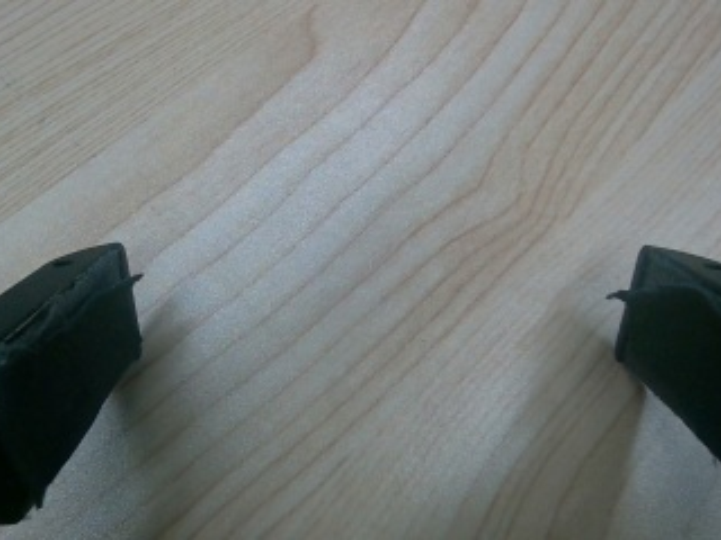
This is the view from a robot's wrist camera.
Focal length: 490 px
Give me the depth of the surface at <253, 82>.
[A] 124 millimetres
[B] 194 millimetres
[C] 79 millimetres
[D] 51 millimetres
[A]
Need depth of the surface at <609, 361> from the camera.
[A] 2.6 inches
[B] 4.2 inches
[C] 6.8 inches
[B]
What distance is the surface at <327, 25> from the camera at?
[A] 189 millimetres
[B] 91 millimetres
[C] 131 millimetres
[C]
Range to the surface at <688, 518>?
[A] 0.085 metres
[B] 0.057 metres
[A]
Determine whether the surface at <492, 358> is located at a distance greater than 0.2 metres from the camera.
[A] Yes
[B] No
[B]
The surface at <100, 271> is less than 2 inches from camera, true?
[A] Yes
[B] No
[B]
